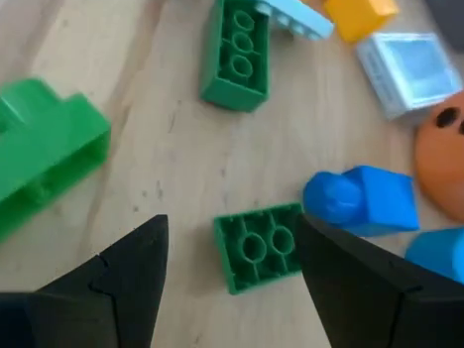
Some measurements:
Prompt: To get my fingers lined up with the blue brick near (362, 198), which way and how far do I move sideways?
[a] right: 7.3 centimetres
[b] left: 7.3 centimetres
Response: a

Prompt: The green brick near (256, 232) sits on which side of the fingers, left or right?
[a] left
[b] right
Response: b

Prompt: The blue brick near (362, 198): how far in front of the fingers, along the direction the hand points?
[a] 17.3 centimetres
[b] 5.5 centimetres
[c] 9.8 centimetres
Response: b

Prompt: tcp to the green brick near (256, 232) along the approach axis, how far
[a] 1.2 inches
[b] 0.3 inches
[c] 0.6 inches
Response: a

